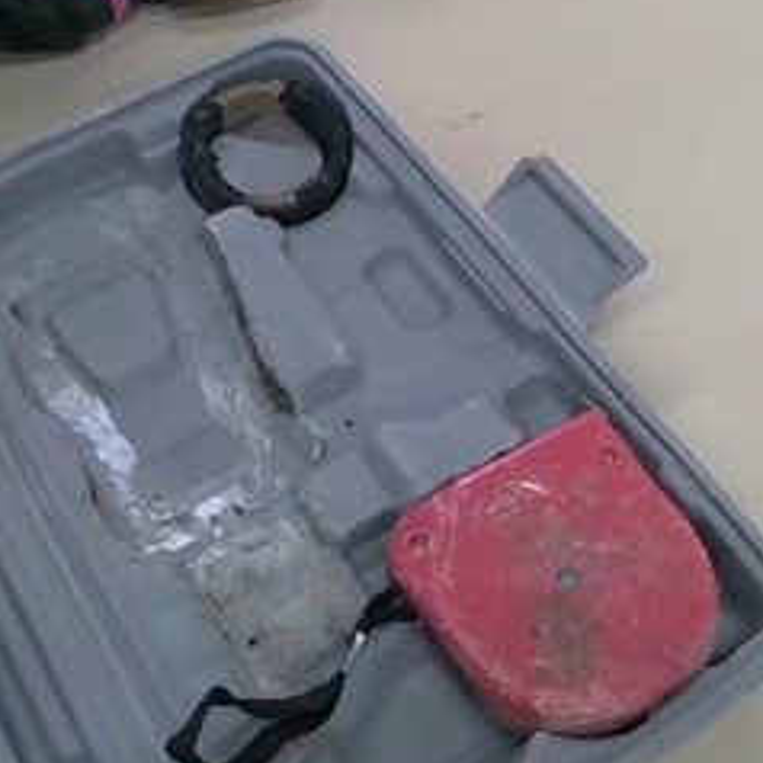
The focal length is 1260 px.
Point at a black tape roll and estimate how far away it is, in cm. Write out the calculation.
Location: (238, 104)
Edges: (181, 153), (354, 153)
Apparent size = 354 − 181 = 173 px
True size ≈ 4.4 cm
Depth = focal length × true size ÷ apparent size = 1260 × 4.4 ÷ 173 = 32.0 cm
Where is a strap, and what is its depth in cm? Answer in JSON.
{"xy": [302, 713], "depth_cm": 23.6}
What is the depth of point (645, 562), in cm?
24.7
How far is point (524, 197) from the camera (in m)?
0.298
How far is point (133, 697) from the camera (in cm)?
23.8
